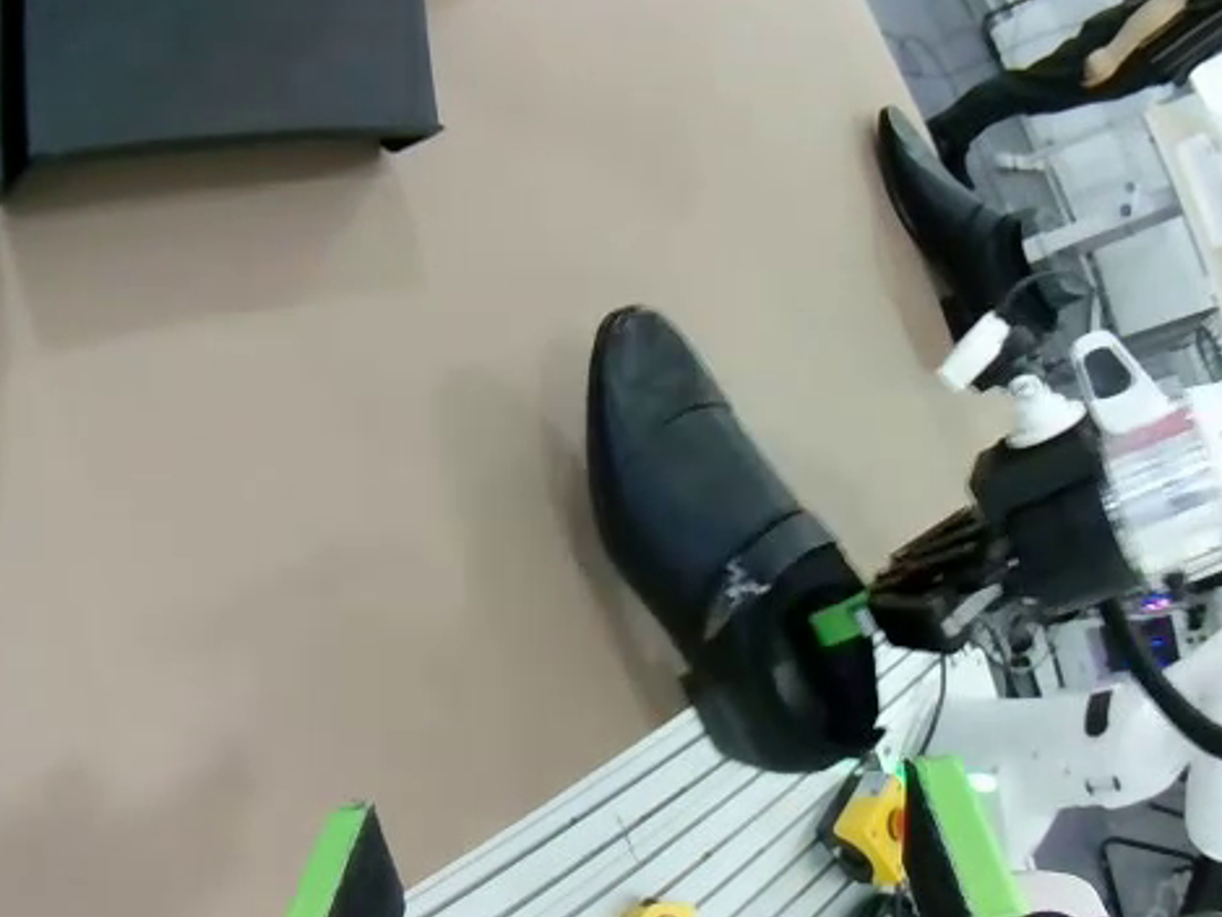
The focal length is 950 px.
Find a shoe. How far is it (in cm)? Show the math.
Position in the image: (710, 535)
Edges: (601, 326), (841, 759)
Apparent size = √((841 − 601)² + (759 − 326)²) = 495 px
Physical size ≈ 27.1 cm
Depth = focal length × physical size / apparent size = 950 × 27.1 / 495 = 52.0 cm
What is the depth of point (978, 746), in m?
0.893
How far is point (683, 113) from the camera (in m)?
0.678
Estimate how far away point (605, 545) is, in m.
0.531
